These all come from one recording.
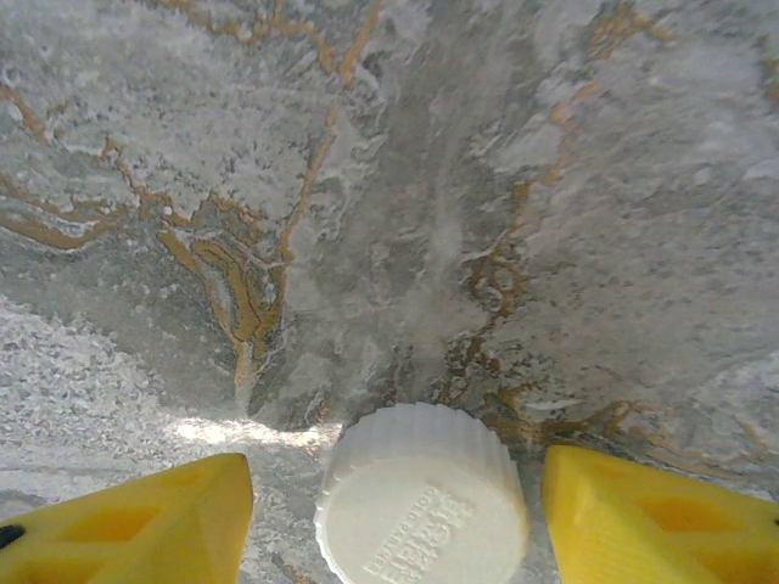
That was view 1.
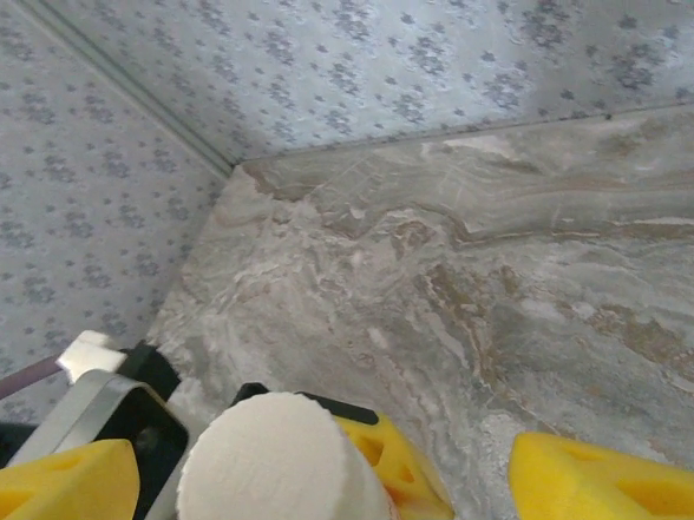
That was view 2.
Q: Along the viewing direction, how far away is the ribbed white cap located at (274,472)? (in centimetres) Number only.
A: 8.8
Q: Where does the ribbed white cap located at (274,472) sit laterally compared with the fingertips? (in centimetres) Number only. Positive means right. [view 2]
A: -0.9
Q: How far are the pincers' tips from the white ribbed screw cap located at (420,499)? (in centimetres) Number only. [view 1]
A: 0.9
